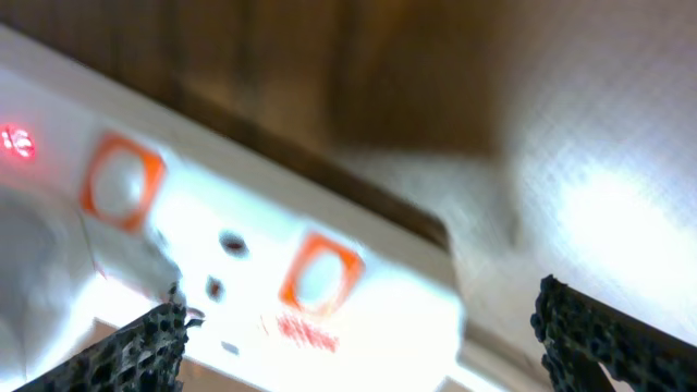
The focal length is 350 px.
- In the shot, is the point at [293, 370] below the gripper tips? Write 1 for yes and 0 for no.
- 1.
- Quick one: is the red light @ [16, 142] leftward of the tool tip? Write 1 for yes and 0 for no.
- 1
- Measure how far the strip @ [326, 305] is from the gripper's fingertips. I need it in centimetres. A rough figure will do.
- I'd put it at 1cm.
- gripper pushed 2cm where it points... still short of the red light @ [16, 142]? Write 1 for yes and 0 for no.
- 0
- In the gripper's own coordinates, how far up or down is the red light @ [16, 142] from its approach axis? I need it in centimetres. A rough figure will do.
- You'd move 5cm up.
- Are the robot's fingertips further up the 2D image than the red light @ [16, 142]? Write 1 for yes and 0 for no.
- 0.
